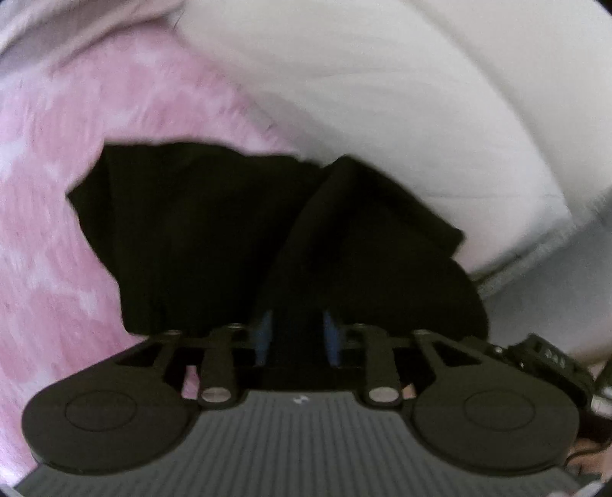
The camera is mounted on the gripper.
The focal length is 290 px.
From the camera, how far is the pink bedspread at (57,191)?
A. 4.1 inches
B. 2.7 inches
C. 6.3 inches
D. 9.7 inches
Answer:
D
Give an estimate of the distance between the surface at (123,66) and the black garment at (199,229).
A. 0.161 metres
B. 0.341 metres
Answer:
B
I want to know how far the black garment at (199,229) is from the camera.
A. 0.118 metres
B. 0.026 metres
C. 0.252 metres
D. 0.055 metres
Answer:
C
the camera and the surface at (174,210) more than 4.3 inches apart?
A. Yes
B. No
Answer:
A
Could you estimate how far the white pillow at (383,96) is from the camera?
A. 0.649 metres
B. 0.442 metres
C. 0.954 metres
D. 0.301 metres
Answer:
D
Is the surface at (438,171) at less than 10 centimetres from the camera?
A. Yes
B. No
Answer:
B
